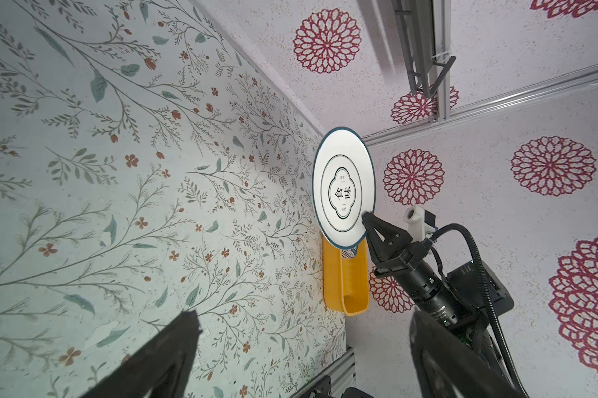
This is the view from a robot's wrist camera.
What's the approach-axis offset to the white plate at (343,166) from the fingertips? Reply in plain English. Something like 28.5 centimetres.
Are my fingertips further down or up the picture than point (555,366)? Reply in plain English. In the picture, the fingertips appear further up.
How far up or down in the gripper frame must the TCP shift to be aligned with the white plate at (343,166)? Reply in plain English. Shift 3.7 centimetres down.
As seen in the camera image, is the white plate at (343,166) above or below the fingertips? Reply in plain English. The white plate at (343,166) appears above the fingertips in the camera image.
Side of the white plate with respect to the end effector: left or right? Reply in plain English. Right for the white plate.
